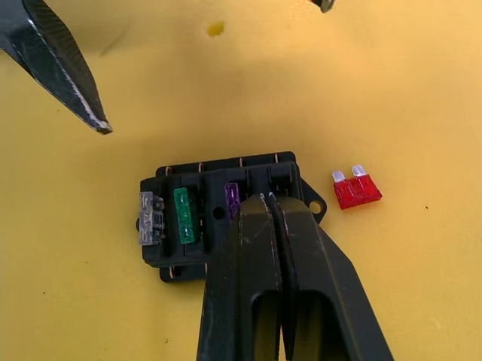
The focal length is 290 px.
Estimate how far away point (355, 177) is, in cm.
13.7
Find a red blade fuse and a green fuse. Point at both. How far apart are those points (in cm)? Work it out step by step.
Red blade fuse: pixel (357, 191), depth ≈ 13.3 cm
Green fuse: pixel (184, 203), depth ≈ 12.6 cm
Gap across the image ≈ 7.7 cm
Depth gap = 13.3 − 12.6 = 0.7 cm
Total distance = √(gap across the image² + depth gap²) = √(7.7² + 0.7²) = 7.7 cm
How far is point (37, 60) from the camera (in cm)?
9.0
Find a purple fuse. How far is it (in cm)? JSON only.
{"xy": [231, 189], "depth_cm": 12.8}
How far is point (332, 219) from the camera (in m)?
0.131
